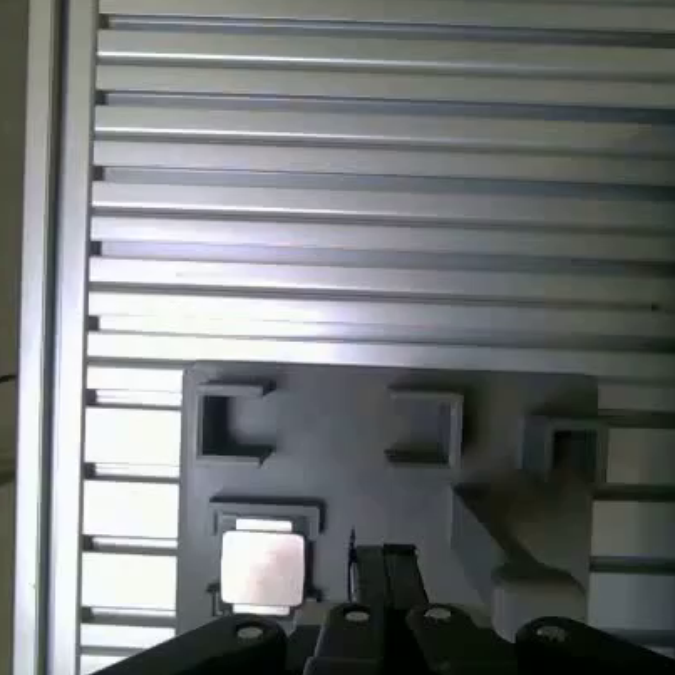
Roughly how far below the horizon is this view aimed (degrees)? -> 89°.
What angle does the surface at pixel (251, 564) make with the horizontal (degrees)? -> 3°.
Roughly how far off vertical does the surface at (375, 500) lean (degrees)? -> 89°.
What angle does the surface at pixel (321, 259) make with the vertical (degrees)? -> 90°.
